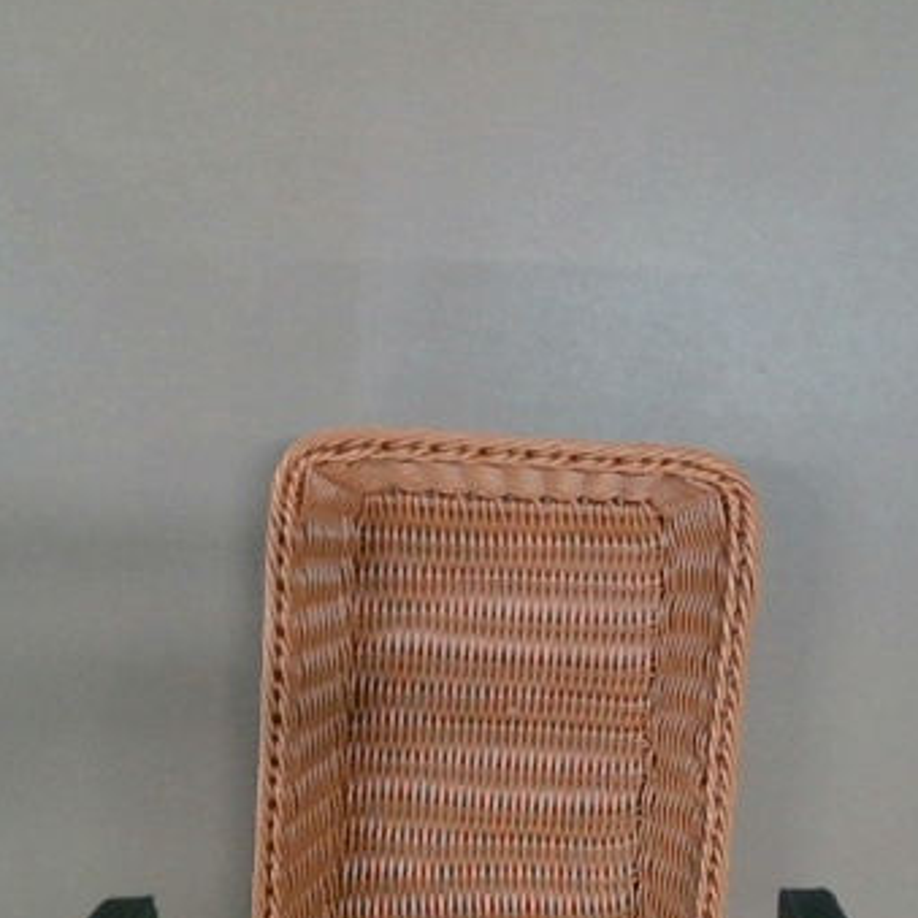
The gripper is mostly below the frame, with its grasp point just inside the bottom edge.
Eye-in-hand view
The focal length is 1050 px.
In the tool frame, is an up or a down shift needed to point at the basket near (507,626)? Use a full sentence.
In gripper coordinates, pointing straight at the basket near (507,626) requires the gripper to move down.
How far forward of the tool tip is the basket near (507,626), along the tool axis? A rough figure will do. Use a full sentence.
The forward offset of the basket near (507,626) from the gripper's fingertips along the gripper's pointing direction is 0.42 meters.
